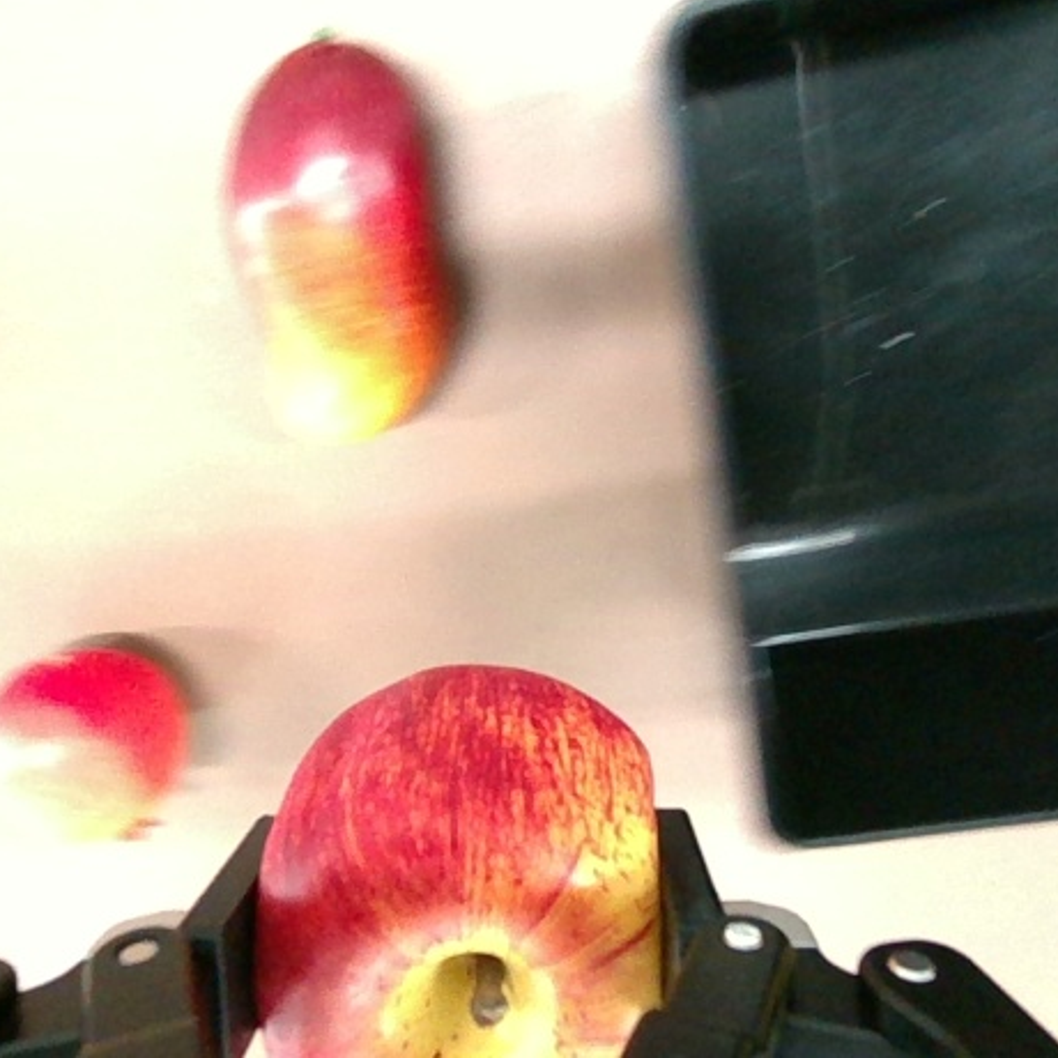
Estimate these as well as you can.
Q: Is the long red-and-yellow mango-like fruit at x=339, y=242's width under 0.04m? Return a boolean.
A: false
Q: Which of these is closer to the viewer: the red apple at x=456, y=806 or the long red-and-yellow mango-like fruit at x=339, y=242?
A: red apple
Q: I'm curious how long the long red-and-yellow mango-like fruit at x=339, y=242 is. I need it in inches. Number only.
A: 4.4
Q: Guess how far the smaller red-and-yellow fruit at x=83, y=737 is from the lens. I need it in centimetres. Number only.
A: 33.5
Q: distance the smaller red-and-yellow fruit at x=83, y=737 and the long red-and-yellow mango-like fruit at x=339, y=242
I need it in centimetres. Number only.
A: 21.5
